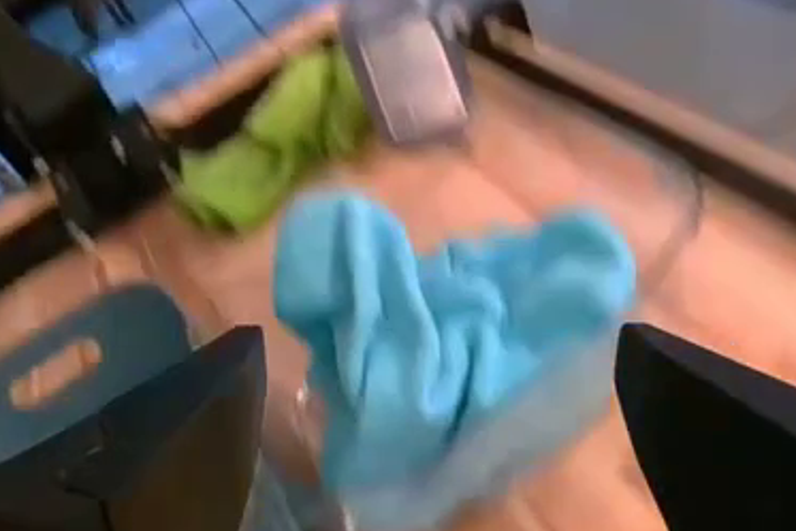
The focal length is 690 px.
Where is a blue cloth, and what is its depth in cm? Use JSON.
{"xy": [453, 329], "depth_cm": 36.2}
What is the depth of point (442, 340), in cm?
35.4
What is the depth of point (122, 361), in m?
0.428
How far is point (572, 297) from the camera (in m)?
0.375
